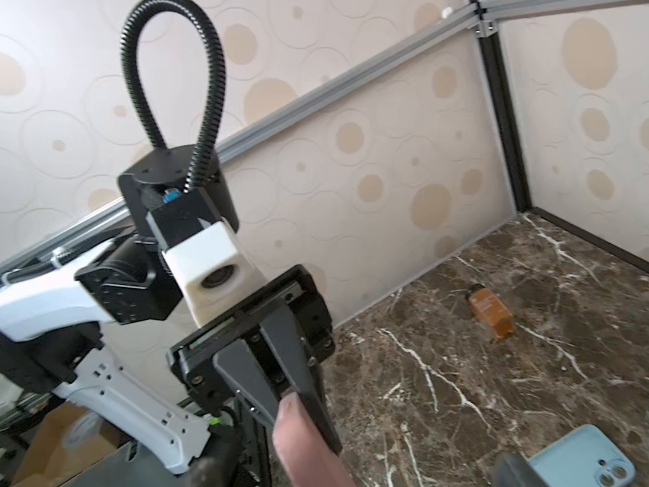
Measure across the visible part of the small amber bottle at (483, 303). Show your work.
Real size ≈ 10.6 cm
Opposite edges: (469, 288), (511, 333)
Size in pixels = √((511 - 469)² + (333 - 288)²) = 62 px
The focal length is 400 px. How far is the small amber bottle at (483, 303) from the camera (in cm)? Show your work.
Distance = focal length · real size / size in pixels = 400 · 10.6 / 62 = 68.4 cm
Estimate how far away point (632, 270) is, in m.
0.681
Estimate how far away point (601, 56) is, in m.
0.606
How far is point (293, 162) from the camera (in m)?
0.786
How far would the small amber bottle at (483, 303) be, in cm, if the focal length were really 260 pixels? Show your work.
Distance = focal length · real size / size in pixels = 260 · 10.6 / 62 = 44.5 cm
